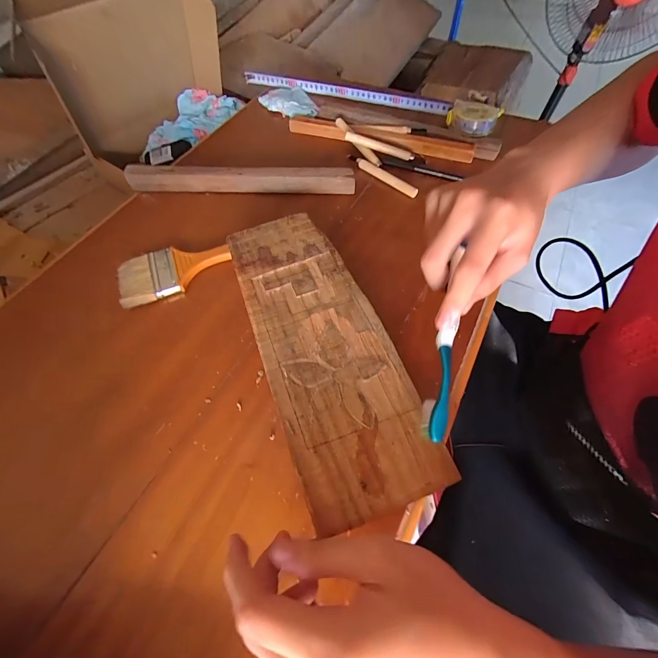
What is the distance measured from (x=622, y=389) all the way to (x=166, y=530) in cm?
37.7

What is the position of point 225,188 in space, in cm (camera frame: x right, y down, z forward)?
(-14.6, -19.9, 44.5)

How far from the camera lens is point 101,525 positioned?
0.255m

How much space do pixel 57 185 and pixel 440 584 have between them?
95.3 cm

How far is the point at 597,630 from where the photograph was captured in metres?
0.268

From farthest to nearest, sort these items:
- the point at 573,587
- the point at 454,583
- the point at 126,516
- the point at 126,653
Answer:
1. the point at 573,587
2. the point at 126,516
3. the point at 126,653
4. the point at 454,583

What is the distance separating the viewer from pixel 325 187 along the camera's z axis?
434 mm

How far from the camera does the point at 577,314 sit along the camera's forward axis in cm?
41.6

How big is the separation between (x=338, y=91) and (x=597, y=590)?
73.8 centimetres

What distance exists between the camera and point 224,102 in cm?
69.2

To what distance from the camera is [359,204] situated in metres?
0.432

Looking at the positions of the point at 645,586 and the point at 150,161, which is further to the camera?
the point at 150,161

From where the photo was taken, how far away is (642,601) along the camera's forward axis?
27.4 cm

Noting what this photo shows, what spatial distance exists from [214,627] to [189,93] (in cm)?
96.0

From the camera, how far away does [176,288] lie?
0.362 m

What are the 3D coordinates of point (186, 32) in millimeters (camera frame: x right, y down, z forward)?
(-321, -668, 707)

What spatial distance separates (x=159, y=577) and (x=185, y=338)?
20.6 cm

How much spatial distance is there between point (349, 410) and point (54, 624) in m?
0.259

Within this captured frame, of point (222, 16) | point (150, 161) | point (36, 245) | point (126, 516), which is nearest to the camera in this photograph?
point (126, 516)

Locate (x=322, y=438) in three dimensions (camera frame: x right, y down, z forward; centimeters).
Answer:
(-0.5, 8.5, 24.4)

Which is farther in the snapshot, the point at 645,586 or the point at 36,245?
the point at 36,245

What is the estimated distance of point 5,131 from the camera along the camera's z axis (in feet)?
2.292

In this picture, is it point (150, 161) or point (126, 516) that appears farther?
point (150, 161)
